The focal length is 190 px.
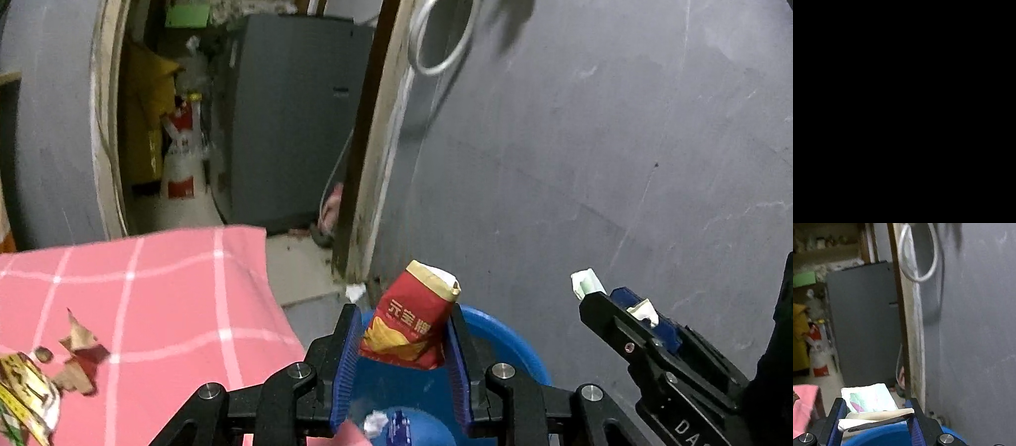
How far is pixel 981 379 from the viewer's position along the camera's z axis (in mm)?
636

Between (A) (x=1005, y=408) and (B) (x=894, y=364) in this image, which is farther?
(B) (x=894, y=364)

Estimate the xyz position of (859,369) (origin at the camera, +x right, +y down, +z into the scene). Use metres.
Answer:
(-0.292, 0.225, 1.174)

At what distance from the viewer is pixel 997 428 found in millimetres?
548

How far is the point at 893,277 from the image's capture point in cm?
117.2

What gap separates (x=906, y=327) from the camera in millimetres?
889

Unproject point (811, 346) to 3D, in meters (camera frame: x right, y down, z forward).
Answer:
(-0.838, 0.100, 1.527)

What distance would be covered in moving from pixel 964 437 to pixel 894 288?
0.954 m

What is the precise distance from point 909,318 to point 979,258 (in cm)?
43.1

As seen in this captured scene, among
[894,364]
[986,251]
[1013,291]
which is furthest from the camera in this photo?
[894,364]

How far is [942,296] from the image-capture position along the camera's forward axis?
81.3cm

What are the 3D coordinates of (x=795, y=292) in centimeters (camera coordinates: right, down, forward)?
(-107.2, -45.7, 161.3)

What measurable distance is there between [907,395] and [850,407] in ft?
3.198

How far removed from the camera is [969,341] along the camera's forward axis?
688mm

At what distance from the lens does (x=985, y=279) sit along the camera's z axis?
549 mm

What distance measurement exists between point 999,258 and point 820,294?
1.474m

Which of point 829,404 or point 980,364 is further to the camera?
point 829,404

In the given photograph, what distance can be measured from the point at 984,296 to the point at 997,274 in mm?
92

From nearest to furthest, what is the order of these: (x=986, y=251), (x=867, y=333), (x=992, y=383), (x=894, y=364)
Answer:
(x=986, y=251) → (x=992, y=383) → (x=867, y=333) → (x=894, y=364)

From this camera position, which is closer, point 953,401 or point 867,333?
point 953,401

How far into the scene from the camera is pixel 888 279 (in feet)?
3.795

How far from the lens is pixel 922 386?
92.2cm

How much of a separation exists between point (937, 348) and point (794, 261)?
1.717 m
